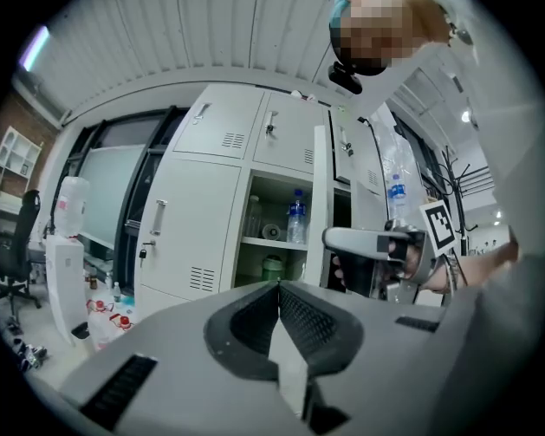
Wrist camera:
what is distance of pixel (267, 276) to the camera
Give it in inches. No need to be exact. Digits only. 19
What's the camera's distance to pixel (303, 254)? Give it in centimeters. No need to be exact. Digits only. 52
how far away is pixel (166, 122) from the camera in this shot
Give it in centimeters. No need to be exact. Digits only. 110
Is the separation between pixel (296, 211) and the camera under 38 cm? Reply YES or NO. NO
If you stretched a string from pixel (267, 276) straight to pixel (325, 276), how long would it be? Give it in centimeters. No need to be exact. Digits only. 23
